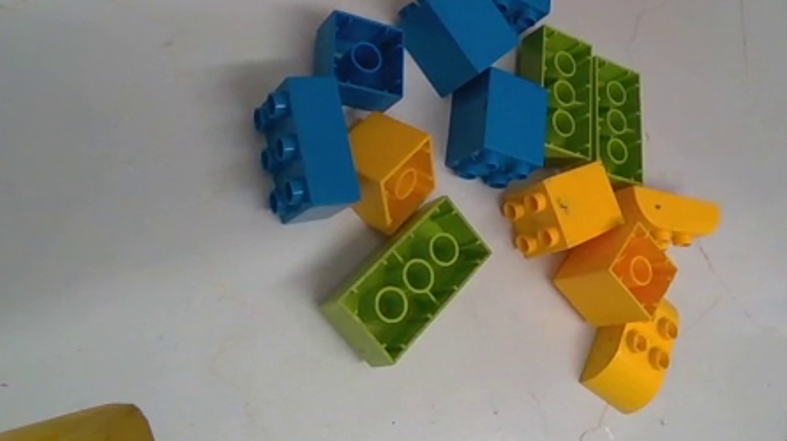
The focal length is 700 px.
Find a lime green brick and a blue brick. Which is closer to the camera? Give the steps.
Lime green brick: pixel (618, 115), depth ~ 35.5 cm
Blue brick: pixel (300, 120), depth ~ 24.3 cm
Depths: 24.3 < 35.5
Closer: blue brick
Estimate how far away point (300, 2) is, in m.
0.291
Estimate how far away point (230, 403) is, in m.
0.236
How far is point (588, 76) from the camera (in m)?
0.345
